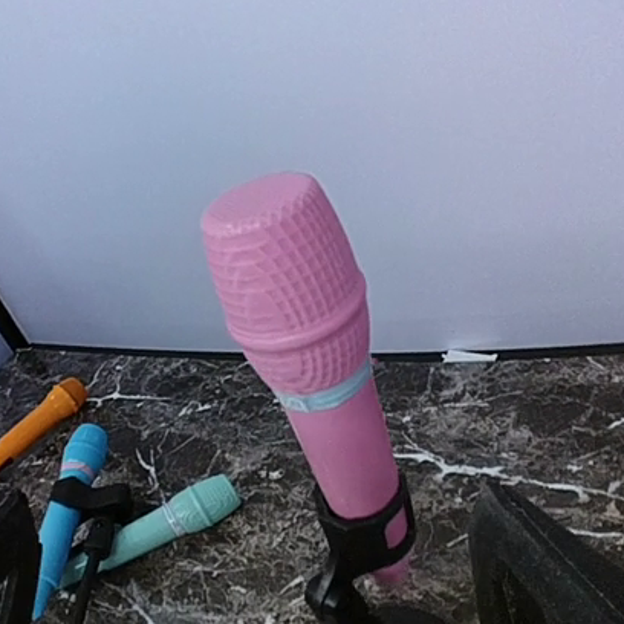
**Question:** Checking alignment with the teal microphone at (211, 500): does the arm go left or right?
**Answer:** left

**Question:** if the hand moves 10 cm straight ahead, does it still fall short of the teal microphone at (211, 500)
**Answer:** yep

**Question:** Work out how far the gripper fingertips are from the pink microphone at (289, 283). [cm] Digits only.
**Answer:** 6.5

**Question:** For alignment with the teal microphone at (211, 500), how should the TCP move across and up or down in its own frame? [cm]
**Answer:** left by 4.0, down by 31.2

